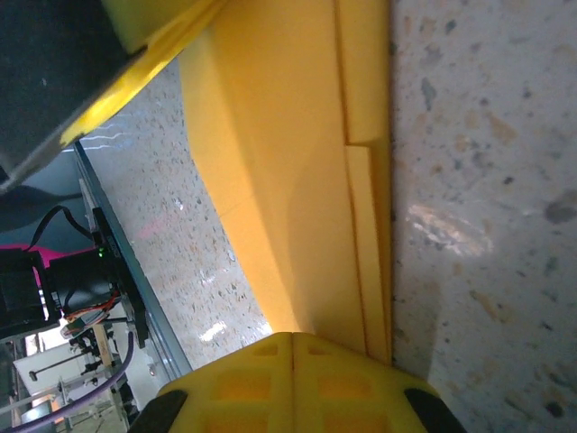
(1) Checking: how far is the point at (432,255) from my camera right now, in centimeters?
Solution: about 5.8 cm
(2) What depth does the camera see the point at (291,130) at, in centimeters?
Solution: about 7.8 cm
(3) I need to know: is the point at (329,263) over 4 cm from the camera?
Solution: yes
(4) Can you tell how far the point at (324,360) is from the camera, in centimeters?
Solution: about 7.4 cm
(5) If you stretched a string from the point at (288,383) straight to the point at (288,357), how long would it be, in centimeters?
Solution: about 1.0 cm
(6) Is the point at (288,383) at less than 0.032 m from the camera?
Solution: no
